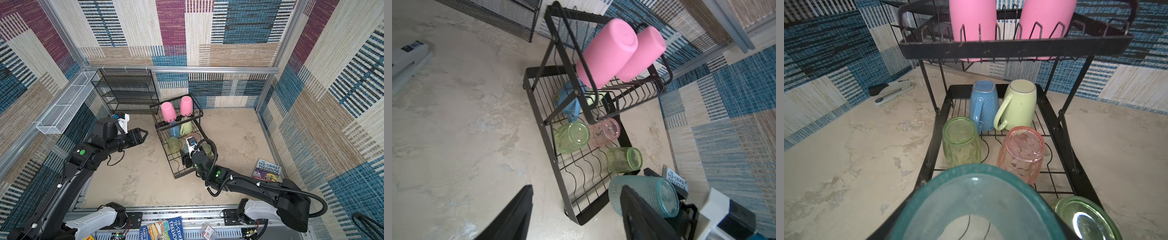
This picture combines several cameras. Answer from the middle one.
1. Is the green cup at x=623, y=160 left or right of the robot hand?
Right
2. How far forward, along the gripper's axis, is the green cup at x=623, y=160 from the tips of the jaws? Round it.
Approx. 25 cm
